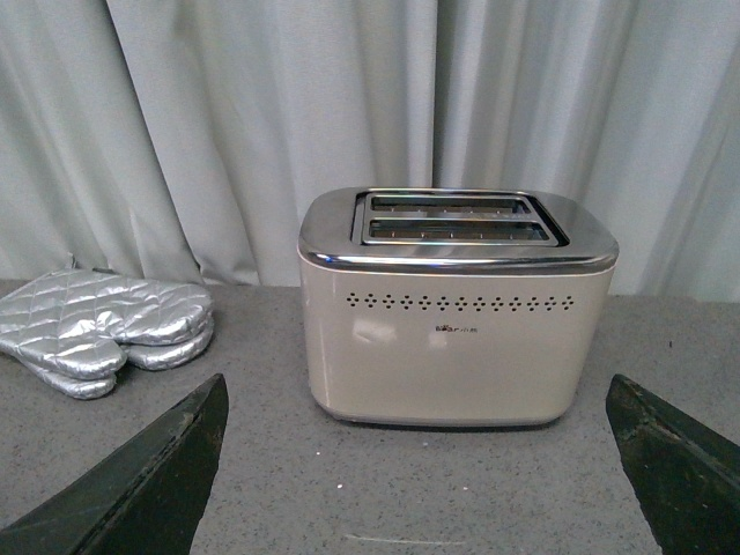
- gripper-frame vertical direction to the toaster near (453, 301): Down
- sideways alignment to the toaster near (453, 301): Right by 5.3 cm
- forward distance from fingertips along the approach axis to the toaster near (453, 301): 21.5 cm
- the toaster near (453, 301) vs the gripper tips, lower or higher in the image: Higher
